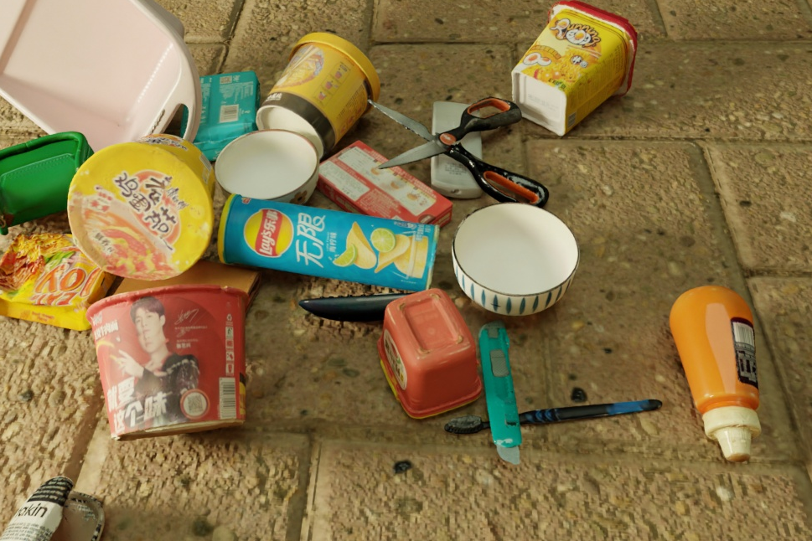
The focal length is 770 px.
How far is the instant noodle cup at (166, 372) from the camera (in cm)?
64.0
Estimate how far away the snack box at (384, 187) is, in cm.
84.8
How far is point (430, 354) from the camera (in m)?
0.633
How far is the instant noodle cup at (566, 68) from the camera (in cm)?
91.3
